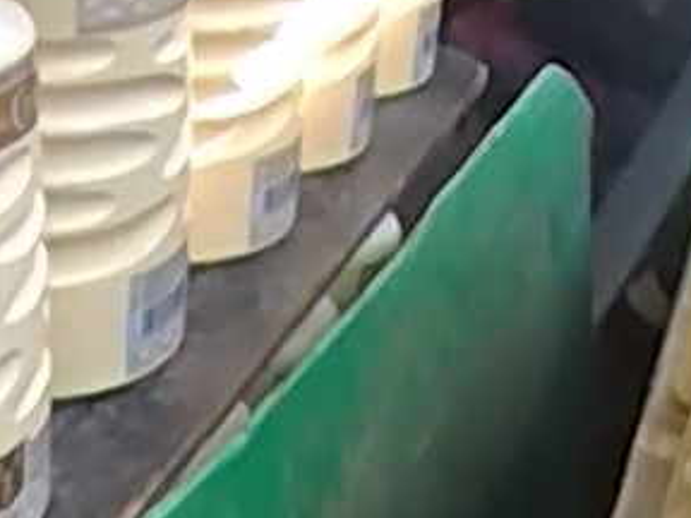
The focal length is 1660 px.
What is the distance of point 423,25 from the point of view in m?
0.811

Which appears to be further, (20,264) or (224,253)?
(224,253)

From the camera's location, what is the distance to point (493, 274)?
2.674ft

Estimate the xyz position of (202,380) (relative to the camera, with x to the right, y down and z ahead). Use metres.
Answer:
(-0.055, 0.046, 0.637)

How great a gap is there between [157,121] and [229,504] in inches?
5.78

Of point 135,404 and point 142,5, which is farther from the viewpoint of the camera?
point 135,404

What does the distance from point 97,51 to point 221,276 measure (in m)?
0.166

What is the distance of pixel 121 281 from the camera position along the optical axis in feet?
1.909

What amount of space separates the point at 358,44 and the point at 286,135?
81 mm

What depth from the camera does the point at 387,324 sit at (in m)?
0.743

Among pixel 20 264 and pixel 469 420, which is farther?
pixel 469 420

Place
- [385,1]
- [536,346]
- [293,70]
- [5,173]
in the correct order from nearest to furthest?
[5,173] < [293,70] < [385,1] < [536,346]

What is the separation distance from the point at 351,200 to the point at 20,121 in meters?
0.302

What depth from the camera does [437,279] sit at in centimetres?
76.0

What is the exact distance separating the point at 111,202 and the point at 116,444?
9.6cm

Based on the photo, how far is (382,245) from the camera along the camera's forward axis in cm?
89.7

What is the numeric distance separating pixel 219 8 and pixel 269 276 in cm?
12.4

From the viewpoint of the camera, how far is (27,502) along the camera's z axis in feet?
1.725

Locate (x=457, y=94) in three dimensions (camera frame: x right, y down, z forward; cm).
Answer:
(5.6, -8.3, 84.4)

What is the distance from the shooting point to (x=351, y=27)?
28.74 inches

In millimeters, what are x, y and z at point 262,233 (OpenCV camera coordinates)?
(-35, -11, 701)

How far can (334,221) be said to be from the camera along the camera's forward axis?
732 mm

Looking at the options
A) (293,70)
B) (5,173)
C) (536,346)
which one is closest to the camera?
(5,173)
